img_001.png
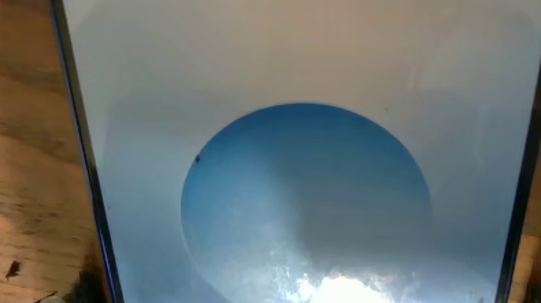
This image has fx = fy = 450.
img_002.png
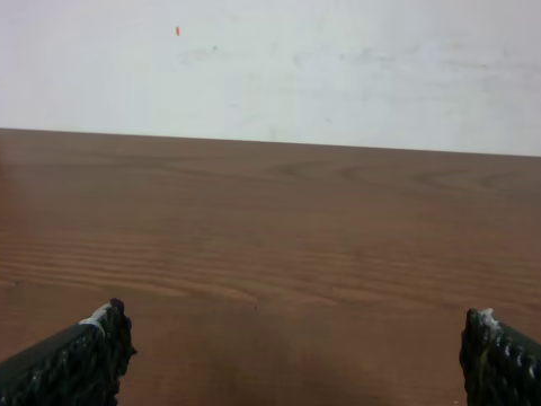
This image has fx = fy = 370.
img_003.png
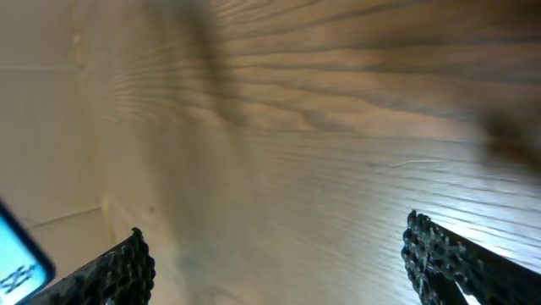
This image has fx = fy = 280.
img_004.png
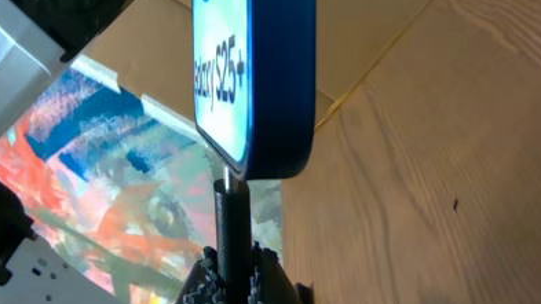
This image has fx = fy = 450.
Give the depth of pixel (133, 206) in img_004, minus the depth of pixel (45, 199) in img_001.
95.8 centimetres

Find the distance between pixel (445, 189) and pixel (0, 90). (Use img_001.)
8.0 centimetres

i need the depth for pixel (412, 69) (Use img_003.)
12.4 centimetres

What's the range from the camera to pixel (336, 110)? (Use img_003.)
15.8 centimetres

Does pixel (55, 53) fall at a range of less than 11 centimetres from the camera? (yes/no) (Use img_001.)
yes

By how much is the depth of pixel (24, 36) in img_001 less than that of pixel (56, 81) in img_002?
54.2 centimetres

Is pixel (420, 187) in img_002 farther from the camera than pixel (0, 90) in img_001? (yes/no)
yes

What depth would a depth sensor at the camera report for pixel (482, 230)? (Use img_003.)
11.5 centimetres

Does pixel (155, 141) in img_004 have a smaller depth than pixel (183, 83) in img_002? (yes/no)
no

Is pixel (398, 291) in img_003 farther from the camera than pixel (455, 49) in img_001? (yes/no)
yes

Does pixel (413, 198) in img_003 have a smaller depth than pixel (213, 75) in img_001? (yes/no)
no

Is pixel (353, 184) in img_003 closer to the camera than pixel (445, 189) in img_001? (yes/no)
no

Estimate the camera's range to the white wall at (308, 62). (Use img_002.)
55.5 centimetres

